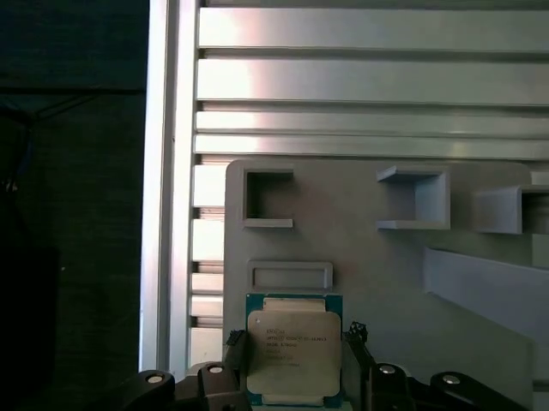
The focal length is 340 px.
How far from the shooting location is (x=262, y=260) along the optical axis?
0.775 ft

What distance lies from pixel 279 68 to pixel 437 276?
18.4 centimetres

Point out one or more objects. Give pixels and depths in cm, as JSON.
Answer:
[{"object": "tray", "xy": [386, 283], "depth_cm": 23.9}]

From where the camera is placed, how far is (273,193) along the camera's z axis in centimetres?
24.3

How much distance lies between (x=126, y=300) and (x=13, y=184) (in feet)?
1.686

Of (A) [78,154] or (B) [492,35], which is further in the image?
(A) [78,154]

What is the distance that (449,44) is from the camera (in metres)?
0.248

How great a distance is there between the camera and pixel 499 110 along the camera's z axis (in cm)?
24.7

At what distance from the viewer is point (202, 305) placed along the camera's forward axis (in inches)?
9.81

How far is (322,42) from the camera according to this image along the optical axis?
0.251m

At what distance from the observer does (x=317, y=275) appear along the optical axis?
9.04 inches

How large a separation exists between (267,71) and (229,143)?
0.198 ft

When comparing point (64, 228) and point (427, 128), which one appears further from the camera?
point (64, 228)

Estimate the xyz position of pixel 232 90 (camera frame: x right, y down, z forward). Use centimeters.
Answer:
(-3.1, -8.9, 25.2)

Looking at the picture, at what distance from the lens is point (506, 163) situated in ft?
0.792

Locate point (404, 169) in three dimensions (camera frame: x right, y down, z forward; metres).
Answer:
(0.078, -0.024, 0.203)

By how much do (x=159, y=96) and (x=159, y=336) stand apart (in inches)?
7.04

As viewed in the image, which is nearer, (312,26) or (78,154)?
(312,26)
